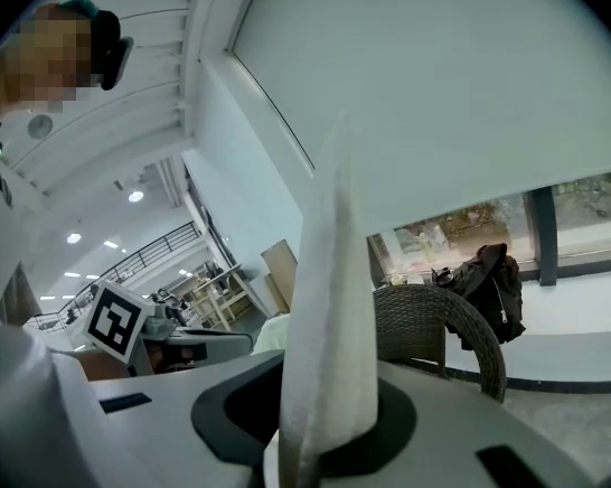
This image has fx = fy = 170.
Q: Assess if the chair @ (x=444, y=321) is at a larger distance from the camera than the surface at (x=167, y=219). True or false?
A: False.
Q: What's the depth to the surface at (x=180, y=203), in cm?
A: Close to 556.1 centimetres.
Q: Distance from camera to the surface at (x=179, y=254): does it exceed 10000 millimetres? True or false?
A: False.
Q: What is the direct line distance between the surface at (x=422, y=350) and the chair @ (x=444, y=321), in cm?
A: Roughly 14.1 centimetres in a straight line.
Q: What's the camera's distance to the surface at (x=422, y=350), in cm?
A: About 40.6 centimetres.
